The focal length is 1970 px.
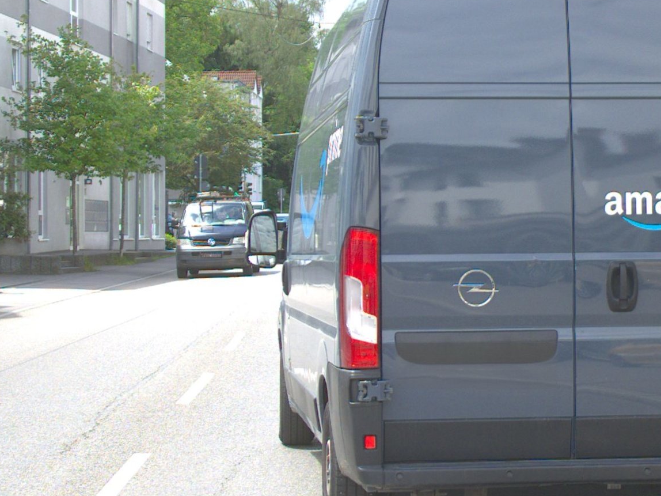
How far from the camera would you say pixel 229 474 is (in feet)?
39.0

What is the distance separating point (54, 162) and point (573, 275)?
1777 inches

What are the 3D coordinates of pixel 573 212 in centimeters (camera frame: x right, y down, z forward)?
(101, -15, 819)

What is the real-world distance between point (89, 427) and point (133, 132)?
3924 cm

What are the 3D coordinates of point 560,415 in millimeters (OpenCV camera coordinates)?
(956, 689, 8174)

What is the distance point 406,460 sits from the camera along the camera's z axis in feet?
26.4

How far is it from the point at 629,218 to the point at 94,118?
45.2m

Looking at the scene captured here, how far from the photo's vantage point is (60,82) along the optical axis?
194 feet

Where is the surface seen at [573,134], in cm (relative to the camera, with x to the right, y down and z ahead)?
(101, -47, 818)

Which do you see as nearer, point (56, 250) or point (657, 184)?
point (657, 184)

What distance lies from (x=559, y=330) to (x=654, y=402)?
54 cm

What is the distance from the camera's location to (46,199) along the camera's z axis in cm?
5656

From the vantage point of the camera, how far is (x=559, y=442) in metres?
8.18

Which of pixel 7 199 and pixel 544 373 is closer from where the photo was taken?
pixel 544 373

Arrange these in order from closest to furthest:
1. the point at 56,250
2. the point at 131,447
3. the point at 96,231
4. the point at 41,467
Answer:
1. the point at 41,467
2. the point at 131,447
3. the point at 56,250
4. the point at 96,231

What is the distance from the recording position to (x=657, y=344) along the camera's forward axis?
8198 millimetres

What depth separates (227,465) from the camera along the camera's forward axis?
39.9 ft

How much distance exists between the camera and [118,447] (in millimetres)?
13185

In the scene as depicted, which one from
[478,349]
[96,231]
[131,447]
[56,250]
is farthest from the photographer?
[96,231]

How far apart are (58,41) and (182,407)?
3826cm

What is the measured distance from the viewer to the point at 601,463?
323 inches

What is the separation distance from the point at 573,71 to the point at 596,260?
0.79m

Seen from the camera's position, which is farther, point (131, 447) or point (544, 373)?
point (131, 447)
